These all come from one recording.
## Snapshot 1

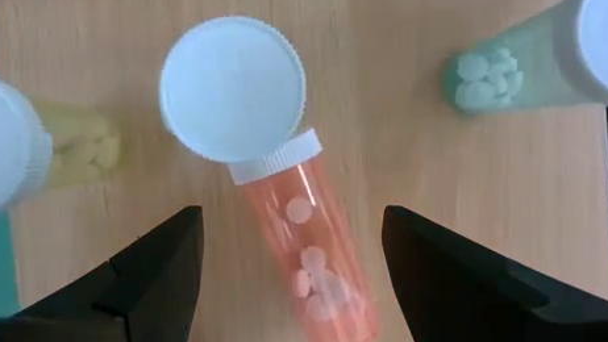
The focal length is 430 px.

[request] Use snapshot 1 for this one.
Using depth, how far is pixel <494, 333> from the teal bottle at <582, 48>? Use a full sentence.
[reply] The estimated distance from the teal bottle at <582, 48> to pixel <494, 333> is 5.4 cm.
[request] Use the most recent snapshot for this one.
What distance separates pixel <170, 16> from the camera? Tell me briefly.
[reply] The z-distance from the camera to pixel <170, 16> is 13.2 cm.
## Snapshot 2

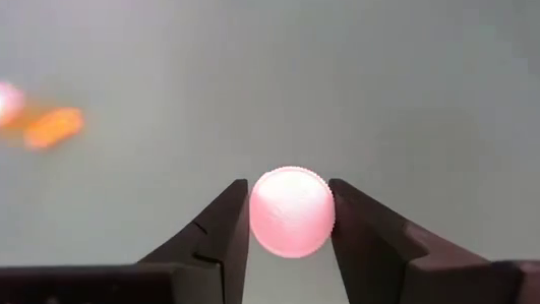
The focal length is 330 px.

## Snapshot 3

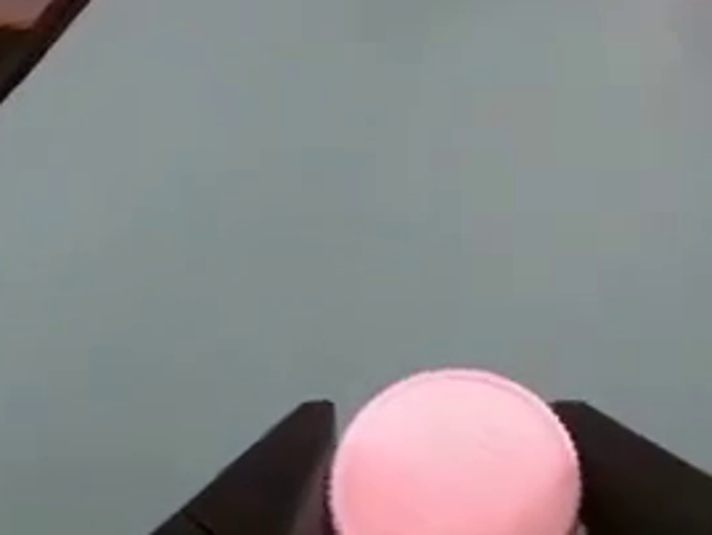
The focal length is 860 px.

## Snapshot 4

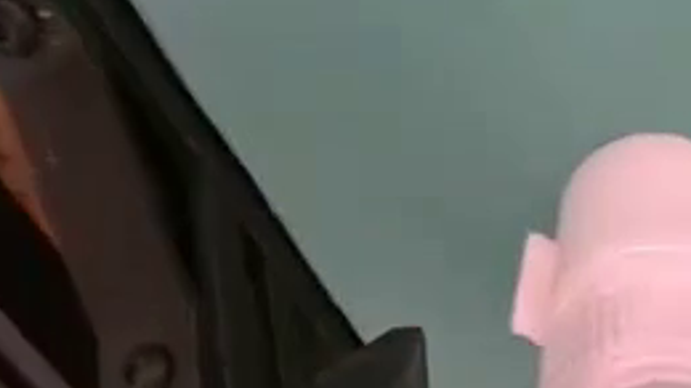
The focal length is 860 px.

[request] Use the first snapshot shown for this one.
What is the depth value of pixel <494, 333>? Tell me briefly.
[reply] Pixel <494, 333> is at a depth of 7.1 cm.
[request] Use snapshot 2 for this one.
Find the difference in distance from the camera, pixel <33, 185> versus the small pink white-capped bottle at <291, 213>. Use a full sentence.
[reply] Seen from the camera, pixel <33, 185> lies further off than the small pink white-capped bottle at <291, 213> by about 15.8 cm.
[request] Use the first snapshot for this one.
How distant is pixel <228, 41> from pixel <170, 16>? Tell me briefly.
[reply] The distance from pixel <170, 16> to pixel <228, 41> is 7.0 cm.
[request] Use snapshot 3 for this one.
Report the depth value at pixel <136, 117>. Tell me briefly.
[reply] The picture puts pixel <136, 117> at a depth of 22.3 cm.
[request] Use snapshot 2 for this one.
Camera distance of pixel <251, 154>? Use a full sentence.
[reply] The distance from the camera to pixel <251, 154> comes out to 20.5 cm.
